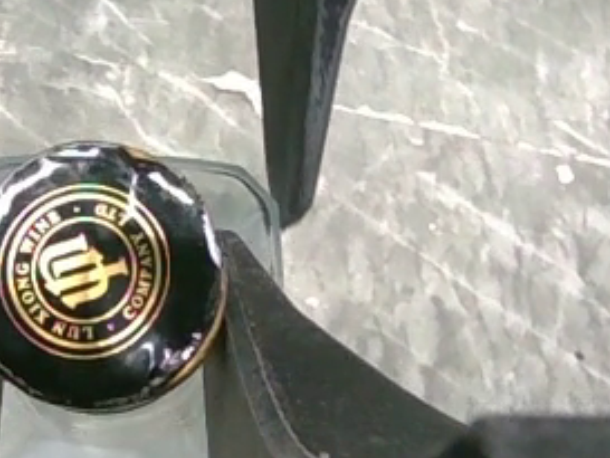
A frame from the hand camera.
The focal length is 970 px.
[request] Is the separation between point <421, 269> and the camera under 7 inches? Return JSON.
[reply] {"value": false}
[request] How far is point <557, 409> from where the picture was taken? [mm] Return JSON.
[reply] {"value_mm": 395}
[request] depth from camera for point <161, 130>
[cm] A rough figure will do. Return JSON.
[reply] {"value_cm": 40}
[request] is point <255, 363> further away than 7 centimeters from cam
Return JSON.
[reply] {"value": true}
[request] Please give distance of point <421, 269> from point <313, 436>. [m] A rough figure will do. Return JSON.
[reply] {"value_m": 0.33}
